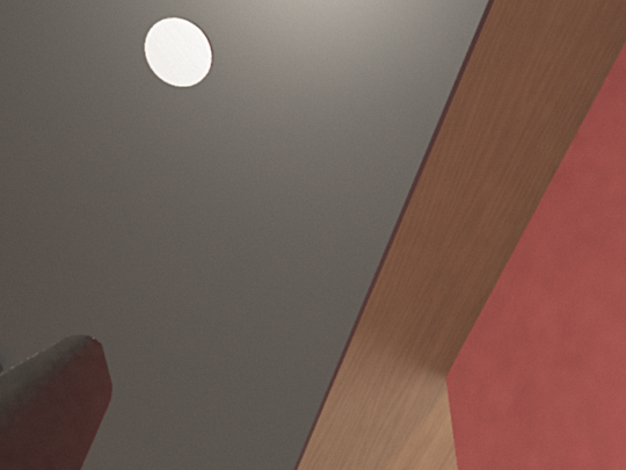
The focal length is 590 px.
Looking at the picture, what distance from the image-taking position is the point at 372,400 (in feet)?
4.022

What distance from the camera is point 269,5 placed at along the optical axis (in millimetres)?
167

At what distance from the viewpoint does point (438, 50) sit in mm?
167

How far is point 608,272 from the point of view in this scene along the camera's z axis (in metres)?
0.705

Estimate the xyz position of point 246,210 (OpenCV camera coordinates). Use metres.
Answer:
(-0.022, -0.008, 0.199)

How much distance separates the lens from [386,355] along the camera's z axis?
45.93 inches

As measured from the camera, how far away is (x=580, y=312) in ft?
2.431

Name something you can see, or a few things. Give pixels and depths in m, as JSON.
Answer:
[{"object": "coin", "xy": [179, 51], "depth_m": 0.175}]

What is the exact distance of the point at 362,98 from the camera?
17.6 cm

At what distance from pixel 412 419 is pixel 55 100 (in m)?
1.173

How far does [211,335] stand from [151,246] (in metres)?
0.041

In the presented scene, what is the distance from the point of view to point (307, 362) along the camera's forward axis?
22.6 cm

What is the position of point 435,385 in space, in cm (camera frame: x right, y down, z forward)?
(25.1, 30.9, 119.0)
